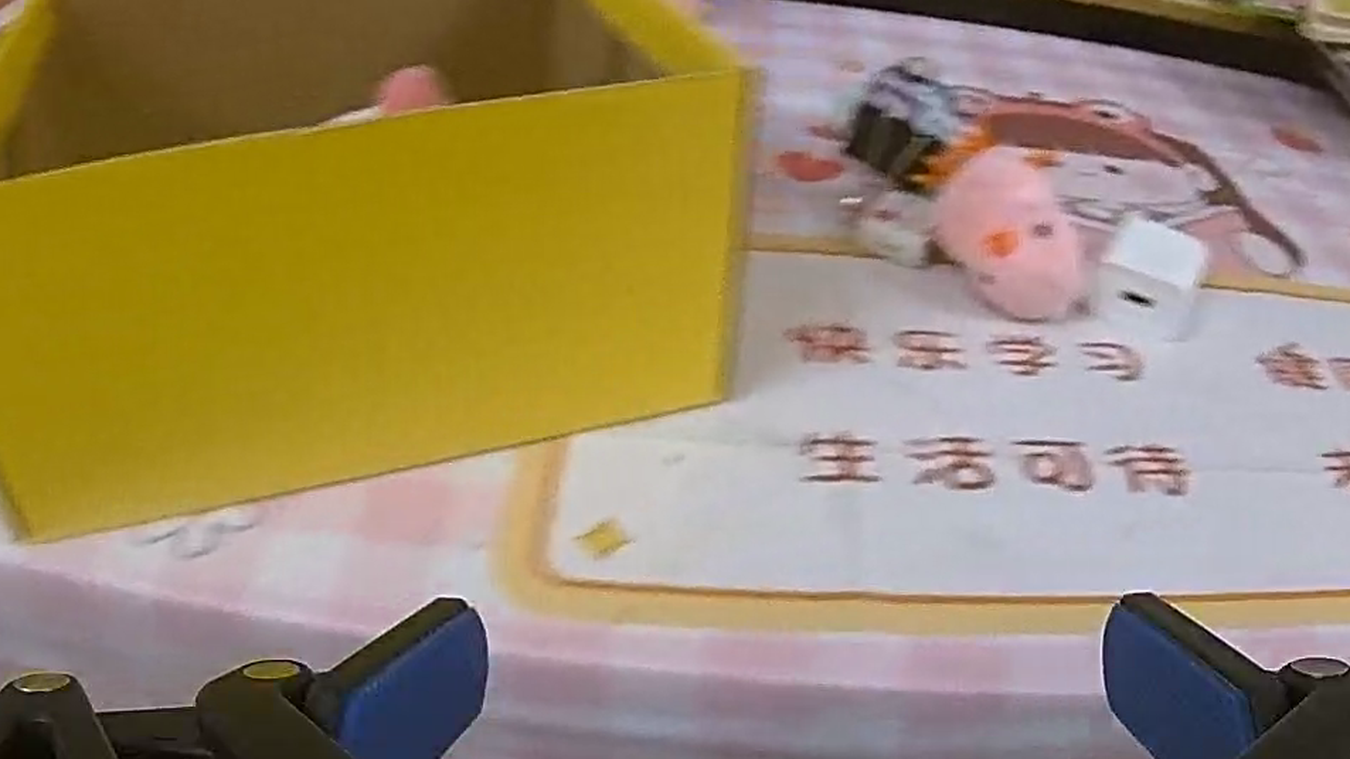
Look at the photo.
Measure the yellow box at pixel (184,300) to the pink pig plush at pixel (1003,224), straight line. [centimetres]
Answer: 29.1 cm.
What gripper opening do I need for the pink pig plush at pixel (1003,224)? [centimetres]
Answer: 4.5 cm.
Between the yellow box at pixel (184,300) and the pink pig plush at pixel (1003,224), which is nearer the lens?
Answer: The yellow box.
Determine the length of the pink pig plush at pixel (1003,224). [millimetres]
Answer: 73 mm.
